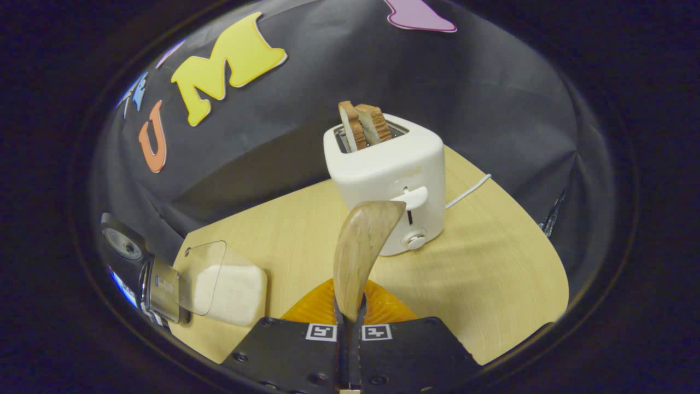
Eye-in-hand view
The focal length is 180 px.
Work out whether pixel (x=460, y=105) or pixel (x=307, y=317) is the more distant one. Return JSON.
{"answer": "pixel (x=460, y=105)"}
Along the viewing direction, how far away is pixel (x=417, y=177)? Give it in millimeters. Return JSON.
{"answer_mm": 159}
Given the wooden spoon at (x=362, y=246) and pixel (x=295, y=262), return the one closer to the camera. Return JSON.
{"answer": "wooden spoon at (x=362, y=246)"}
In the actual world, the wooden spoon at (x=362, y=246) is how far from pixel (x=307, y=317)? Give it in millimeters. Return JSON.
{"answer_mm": 55}
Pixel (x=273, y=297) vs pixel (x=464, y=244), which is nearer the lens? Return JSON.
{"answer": "pixel (x=464, y=244)"}
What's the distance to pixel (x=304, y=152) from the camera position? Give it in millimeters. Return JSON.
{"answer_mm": 414}
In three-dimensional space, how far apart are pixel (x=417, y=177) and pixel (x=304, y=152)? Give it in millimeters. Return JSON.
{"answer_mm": 335}
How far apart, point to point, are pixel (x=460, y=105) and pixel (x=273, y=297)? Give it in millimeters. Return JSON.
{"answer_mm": 611}
